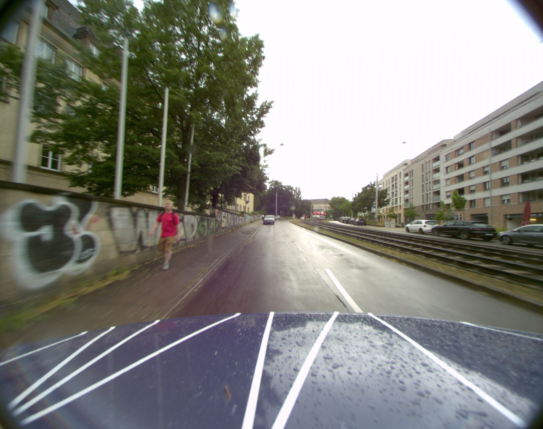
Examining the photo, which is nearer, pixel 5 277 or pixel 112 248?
pixel 5 277

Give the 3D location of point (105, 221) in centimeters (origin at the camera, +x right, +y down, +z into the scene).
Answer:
(-353, 11, 403)

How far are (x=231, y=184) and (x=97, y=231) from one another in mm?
11343

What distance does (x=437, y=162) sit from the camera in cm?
4916

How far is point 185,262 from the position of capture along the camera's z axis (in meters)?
6.09

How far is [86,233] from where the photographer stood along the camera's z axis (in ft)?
11.9

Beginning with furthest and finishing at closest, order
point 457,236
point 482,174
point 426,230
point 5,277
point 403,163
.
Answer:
point 403,163 > point 482,174 > point 426,230 > point 457,236 > point 5,277

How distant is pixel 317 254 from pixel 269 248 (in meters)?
2.53

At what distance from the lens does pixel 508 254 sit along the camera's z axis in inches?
340

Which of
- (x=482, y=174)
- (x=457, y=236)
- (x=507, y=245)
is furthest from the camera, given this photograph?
(x=482, y=174)

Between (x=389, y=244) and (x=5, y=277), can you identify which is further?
(x=389, y=244)

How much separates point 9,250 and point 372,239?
15788 millimetres

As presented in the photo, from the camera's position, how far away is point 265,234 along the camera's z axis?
1633cm

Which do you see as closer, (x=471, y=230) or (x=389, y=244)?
(x=389, y=244)

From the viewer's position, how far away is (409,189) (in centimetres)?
6150

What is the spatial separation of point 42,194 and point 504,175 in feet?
189

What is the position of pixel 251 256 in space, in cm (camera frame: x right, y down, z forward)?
(-83, 160, 765)

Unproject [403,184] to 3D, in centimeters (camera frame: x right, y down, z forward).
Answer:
(4467, -1103, 6495)

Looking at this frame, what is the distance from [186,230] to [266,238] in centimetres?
675

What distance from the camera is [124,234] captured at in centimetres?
460

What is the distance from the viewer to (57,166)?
16.4 meters

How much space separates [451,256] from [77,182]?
18.0 m

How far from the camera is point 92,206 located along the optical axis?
3720 millimetres
